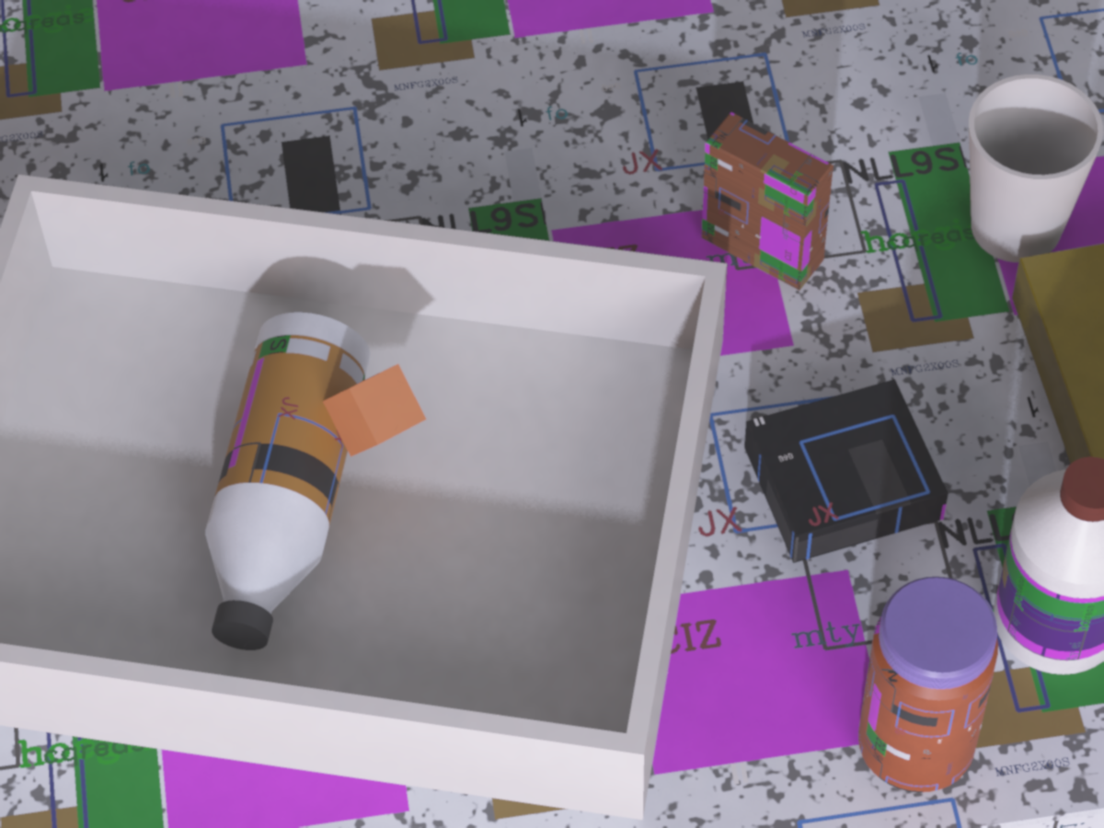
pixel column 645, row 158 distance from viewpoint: 5.6 feet
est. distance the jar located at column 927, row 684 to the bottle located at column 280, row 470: 1.2 feet
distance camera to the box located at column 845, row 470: 5.1 feet
